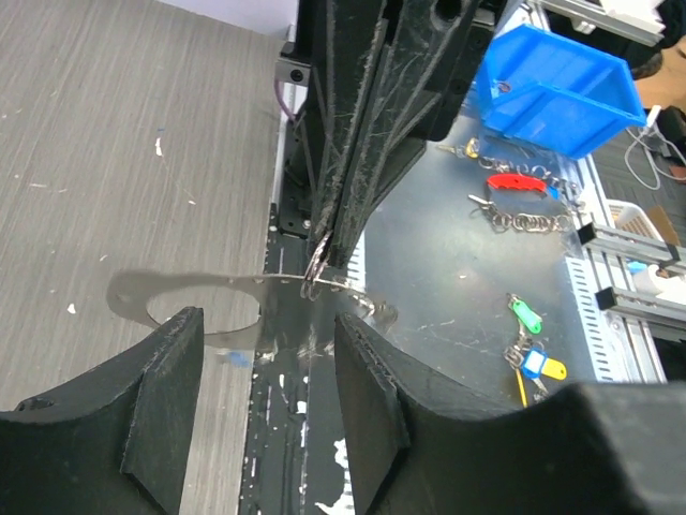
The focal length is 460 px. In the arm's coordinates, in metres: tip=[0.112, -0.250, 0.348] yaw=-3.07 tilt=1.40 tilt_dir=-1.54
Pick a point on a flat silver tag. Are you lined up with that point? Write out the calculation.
Flat silver tag: at (142, 295)
Going straight down, the gripper lands at: (179, 453)
Error right in the picture ~ -0.055 m
Error up in the picture ~ 0.153 m
Picture right, in the arm's axes = (cos(yaw), sin(yaw)) = (cos(-3.07), sin(-3.07)) = (-0.997, -0.072)
Picture up, in the arm's axes = (-sin(yaw), cos(yaw)) = (0.072, -0.997)
Move = error right * picture right + error up * picture up = -0.055 * (-0.997, -0.072) + 0.153 * (0.072, -0.997) = (0.066, -0.149) m
New position = tip + move = (0.112, -0.250) + (0.066, -0.149) = (0.178, -0.399) m
Distance to move = sqrt(0.066**2 + (-0.149)**2) = 0.163 m
Lined up (within 0.02 m)? 0.163 >= 0.02, so no
